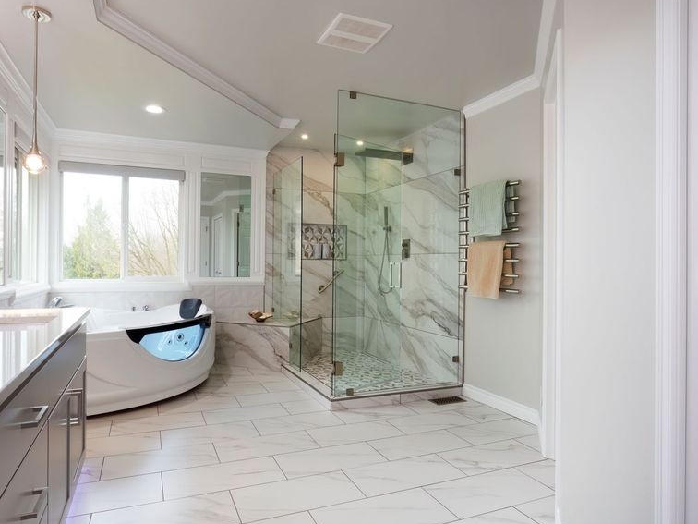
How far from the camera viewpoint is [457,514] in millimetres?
2112

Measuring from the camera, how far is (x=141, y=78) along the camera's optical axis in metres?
3.19

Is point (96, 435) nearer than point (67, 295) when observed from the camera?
Yes

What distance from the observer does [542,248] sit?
325 centimetres

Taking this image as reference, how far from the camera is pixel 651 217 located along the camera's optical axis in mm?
1604

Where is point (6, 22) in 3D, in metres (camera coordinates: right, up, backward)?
(-1.85, 1.29, -2.39)

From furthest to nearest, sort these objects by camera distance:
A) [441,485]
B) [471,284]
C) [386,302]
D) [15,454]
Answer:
1. [386,302]
2. [471,284]
3. [441,485]
4. [15,454]

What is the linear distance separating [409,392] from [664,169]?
2.71 metres

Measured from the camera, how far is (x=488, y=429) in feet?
10.6

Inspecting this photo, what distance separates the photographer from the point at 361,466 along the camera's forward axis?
2.57 metres

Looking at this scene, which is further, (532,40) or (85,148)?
(85,148)

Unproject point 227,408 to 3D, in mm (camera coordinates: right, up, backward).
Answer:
(-945, -1131, -3508)

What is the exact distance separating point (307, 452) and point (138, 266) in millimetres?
3081

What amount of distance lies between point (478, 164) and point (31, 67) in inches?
131

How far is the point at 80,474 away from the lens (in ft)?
7.52

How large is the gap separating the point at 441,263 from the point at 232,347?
2378 mm

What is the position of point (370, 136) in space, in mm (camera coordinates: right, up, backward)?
(178, 1074, -3976)

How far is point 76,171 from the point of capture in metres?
4.44

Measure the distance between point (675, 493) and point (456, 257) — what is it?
260 cm

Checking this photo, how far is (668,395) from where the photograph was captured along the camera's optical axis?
1.54m

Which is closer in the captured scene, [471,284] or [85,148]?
[471,284]

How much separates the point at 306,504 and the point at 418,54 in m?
2.72

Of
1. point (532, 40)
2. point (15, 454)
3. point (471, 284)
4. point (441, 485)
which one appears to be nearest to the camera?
point (15, 454)
